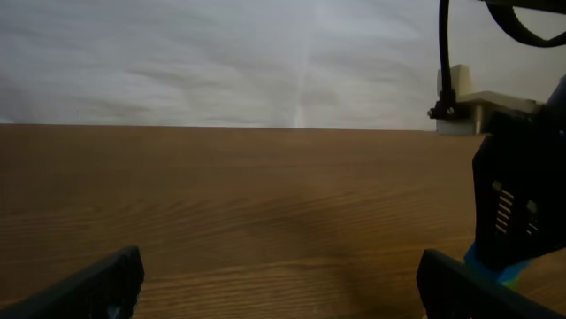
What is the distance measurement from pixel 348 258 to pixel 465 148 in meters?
0.580

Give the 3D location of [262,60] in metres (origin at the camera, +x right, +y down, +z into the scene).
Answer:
(-0.030, -0.206, 0.594)

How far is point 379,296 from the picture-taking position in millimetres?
309

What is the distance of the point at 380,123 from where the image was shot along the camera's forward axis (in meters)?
0.760

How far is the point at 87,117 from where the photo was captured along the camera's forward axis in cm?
55.6

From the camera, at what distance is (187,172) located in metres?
0.467

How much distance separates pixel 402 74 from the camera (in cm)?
70.0

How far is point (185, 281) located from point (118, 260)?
0.758 ft

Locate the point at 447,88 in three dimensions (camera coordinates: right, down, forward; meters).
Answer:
(0.138, -0.058, 0.231)

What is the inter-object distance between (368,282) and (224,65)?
46.7cm

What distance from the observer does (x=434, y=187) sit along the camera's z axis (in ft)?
1.756

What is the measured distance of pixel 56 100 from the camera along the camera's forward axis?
52.4 cm

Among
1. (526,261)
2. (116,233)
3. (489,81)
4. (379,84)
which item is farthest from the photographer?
(489,81)

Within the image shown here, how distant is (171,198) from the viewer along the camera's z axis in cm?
40.4

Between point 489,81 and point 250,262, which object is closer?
point 250,262

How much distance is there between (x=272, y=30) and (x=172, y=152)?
1.014 ft

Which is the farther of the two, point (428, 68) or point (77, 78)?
point (428, 68)

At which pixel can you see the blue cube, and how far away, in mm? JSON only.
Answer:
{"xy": [508, 273], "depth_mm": 208}
